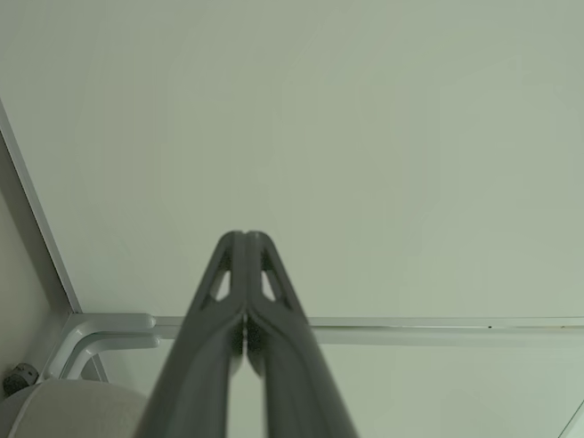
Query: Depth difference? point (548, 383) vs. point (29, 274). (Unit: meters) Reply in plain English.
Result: The gap is 0.175 m.
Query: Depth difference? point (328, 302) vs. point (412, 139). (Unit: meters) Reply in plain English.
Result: The gap is 0.211 m.
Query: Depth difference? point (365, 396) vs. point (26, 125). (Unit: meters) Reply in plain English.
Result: The gap is 0.402 m.
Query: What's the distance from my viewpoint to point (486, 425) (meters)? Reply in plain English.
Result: 1.100 m, roughly.
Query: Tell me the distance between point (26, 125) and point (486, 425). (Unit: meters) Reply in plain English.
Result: Approximately 1.188 m.
